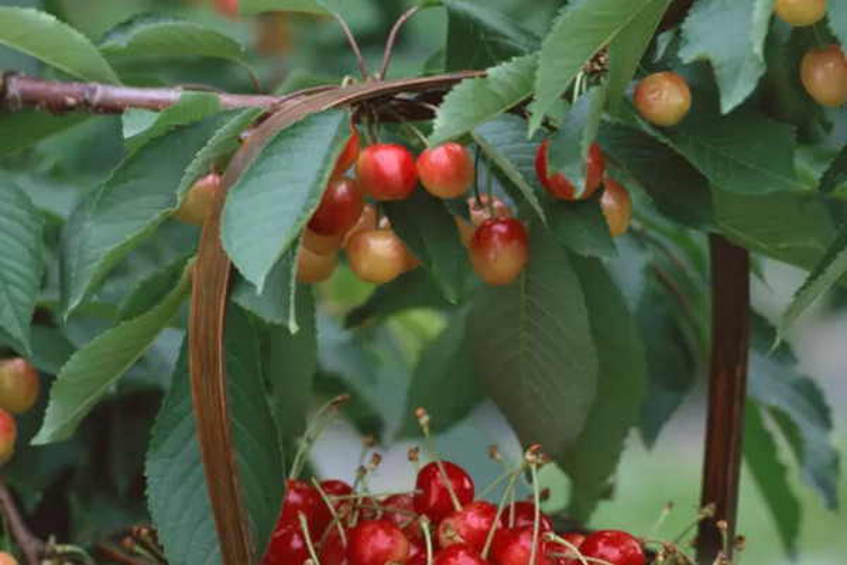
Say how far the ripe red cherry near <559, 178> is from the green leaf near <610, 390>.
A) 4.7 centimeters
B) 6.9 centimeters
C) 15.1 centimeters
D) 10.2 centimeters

C

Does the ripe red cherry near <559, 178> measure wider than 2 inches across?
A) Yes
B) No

B

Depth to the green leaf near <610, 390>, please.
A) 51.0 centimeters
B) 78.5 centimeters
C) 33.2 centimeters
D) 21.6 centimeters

B

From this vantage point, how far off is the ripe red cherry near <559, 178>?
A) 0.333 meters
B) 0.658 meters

B

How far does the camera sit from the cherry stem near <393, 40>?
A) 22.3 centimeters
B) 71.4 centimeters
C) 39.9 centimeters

B

